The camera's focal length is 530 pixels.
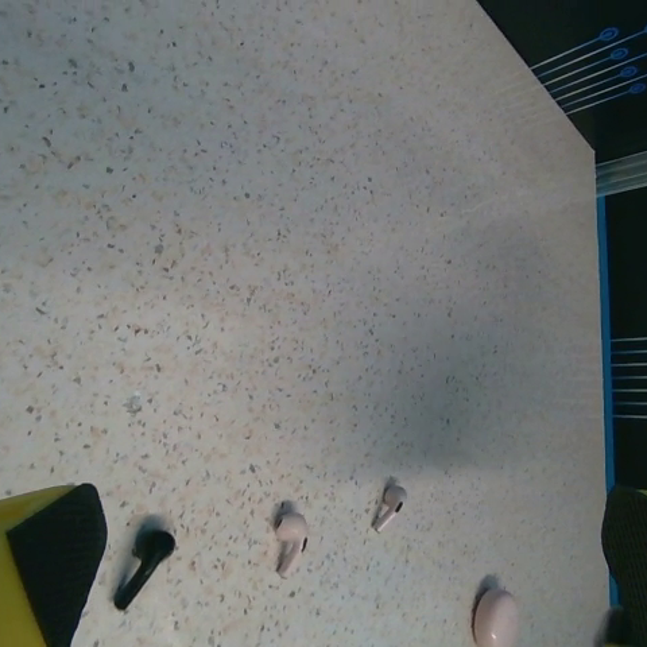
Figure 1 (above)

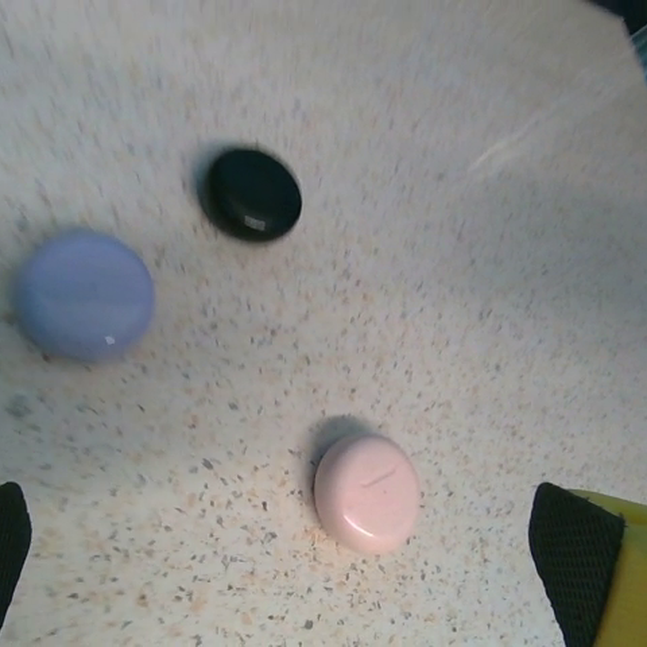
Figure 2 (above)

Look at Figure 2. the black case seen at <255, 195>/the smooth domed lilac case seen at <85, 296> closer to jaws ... The smooth domed lilac case.
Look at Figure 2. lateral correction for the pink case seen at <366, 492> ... Right.
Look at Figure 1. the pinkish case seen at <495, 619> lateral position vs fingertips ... 11.1 centimetres to the right.
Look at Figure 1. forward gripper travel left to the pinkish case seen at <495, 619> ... 19.1 centimetres.
